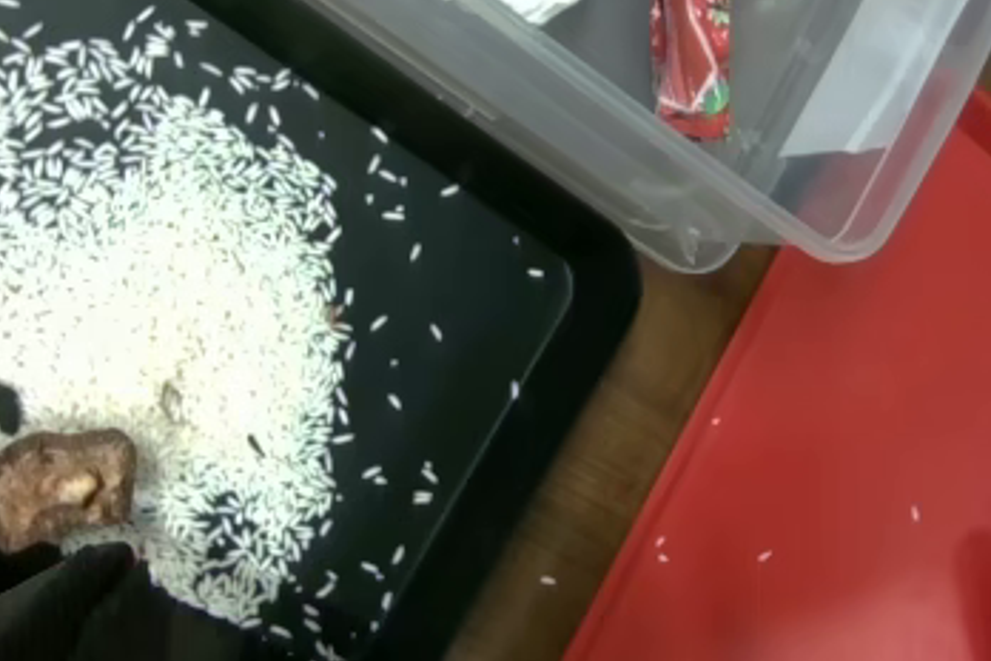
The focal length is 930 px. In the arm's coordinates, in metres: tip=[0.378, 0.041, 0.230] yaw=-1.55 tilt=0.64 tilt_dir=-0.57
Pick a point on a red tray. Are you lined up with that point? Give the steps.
Red tray: pixel (986, 374)
Going straight down, the gripper lands at: (331, 401)
Offset right in the image ≈ 0.293 m
Offset up in the image ≈ 0.007 m
Image right, in the arm's axes = (cos(yaw), sin(yaw)) = (cos(-1.55), sin(-1.55)) = (0.021, -1.000)
Image up, in the arm's axes = (-sin(yaw), cos(yaw)) = (1.000, 0.021)
Move = offset right × image right + offset up × image up = 0.293 × (0.021, -1.000) + 0.007 × (1.000, 0.021) = (0.013, -0.293) m
New position = tip + move = (0.378, 0.041) + (0.013, -0.293) = (0.391, -0.252) m
Length of the move = √(0.013² + (-0.293)²) = 0.293 m
Lined up (within 0.02 m)? 0.293 ≥ 0.02, so no
